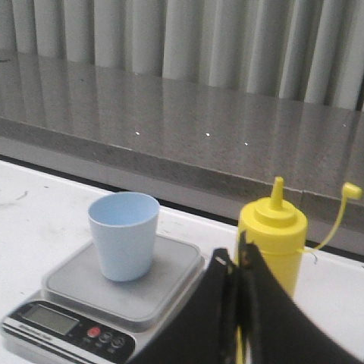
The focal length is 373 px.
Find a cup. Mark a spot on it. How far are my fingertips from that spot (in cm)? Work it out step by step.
Where the fingertips would meet: pixel (239, 276), depth ≈ 11.7 cm
Cup: pixel (124, 234), depth ≈ 38.2 cm
Forward = object depth − fingertip depth = 38.2 − 11.7 = 26.5 cm
Right of the fingertips ≈ -11.0 cm
Down from the fingertips ≈ 3.0 cm
Total distance = √(forward² + right² + down²) = √(26.5² + (-11.0)² + 3.0²) = 28.8 cm
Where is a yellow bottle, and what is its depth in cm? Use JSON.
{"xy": [275, 241], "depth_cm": 31.2}
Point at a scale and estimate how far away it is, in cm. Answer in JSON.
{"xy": [103, 303], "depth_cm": 39.5}
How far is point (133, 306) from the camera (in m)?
0.394
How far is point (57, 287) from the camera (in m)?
0.411
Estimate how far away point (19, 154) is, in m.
0.767
